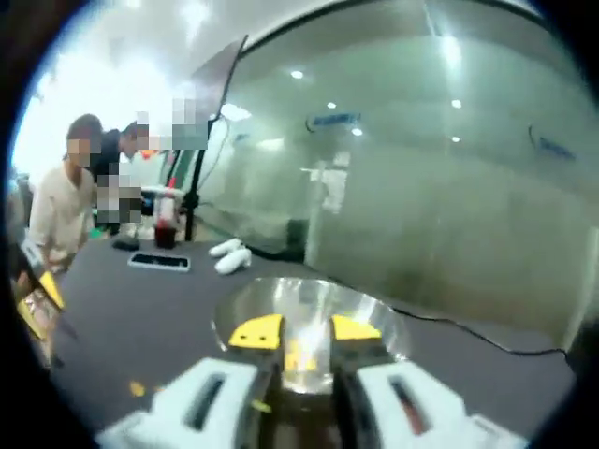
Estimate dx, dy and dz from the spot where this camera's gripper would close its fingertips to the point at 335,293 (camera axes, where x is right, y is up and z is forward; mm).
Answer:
(27, -38, 131)

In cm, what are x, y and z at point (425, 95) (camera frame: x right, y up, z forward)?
(37.1, 41.0, 43.5)

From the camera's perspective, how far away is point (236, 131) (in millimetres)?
1070

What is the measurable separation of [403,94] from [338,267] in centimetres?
63.1

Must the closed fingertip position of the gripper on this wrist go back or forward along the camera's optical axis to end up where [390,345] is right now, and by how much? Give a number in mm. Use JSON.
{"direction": "forward", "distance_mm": 25}

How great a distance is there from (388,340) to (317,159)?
0.644m

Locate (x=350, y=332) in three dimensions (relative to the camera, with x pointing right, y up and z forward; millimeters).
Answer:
(22, -54, 88)

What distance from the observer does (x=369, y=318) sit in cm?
21.6

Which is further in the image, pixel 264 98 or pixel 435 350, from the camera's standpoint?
pixel 264 98

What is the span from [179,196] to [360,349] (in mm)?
607

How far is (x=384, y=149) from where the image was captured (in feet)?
1.768

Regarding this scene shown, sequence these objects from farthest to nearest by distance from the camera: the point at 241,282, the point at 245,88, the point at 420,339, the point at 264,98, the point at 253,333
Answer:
1. the point at 245,88
2. the point at 264,98
3. the point at 241,282
4. the point at 420,339
5. the point at 253,333

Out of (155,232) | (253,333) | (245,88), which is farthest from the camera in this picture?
(245,88)

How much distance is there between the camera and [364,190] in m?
0.584

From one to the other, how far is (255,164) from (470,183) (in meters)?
0.902

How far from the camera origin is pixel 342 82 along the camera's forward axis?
2.053 feet

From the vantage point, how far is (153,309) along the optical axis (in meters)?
0.220

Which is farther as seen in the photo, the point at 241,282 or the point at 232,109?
the point at 232,109

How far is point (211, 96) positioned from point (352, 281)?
80.9 cm

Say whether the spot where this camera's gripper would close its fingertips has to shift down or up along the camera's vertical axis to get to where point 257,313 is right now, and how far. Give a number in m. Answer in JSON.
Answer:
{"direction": "down", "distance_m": 0.047}

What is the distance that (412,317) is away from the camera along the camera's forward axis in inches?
14.37

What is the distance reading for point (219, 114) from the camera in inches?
19.81

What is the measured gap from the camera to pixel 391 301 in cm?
44.4

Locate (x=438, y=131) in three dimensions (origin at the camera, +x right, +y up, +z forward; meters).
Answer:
(0.377, 0.272, 0.426)

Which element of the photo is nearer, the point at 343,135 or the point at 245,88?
the point at 343,135

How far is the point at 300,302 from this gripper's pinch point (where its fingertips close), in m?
0.128

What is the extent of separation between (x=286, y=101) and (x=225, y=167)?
0.569 meters
